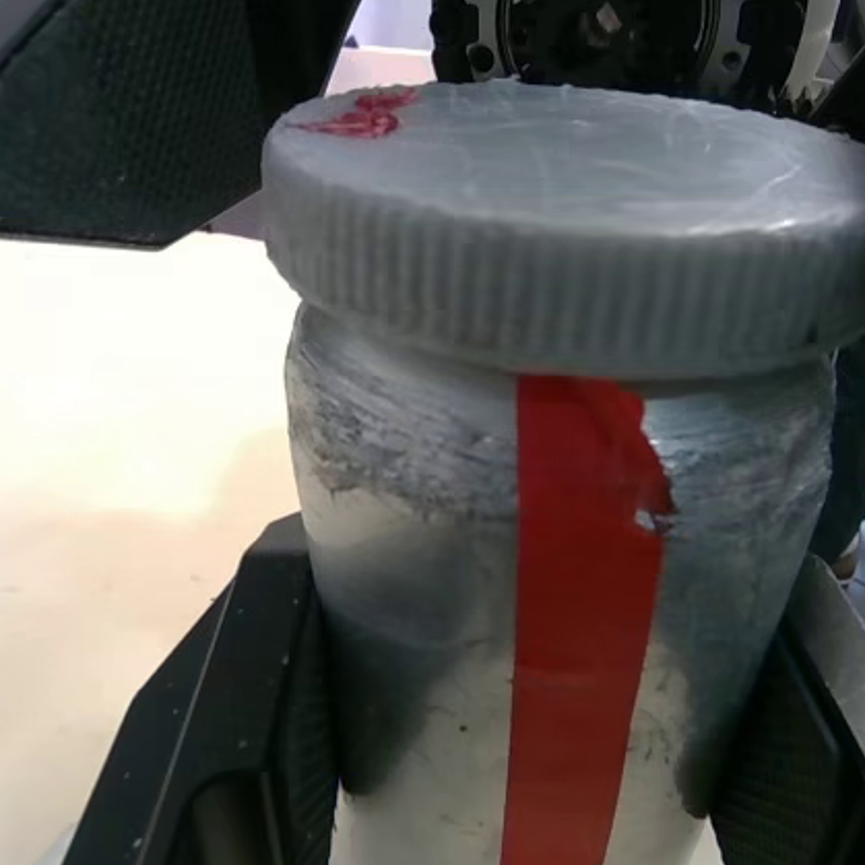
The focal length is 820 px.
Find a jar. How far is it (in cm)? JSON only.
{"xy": [546, 702], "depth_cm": 6.3}
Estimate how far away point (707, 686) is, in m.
0.07
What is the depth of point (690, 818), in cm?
7.7
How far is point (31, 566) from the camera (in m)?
0.29
